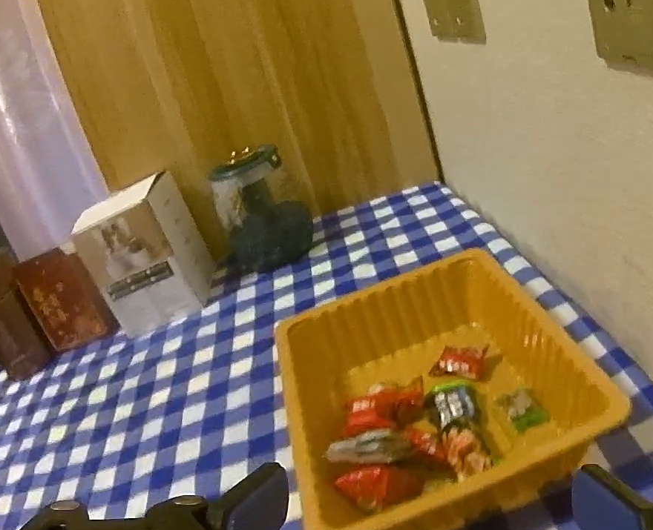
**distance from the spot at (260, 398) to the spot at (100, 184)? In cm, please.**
Roughly 138.2cm

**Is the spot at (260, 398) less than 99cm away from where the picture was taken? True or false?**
True

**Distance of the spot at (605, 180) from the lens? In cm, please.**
Roughly 37.9cm

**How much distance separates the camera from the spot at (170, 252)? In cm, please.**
Roughly 74.3cm

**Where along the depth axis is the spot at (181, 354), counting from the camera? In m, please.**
Roughly 0.695m

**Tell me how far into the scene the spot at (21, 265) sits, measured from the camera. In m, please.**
Roughly 0.766m

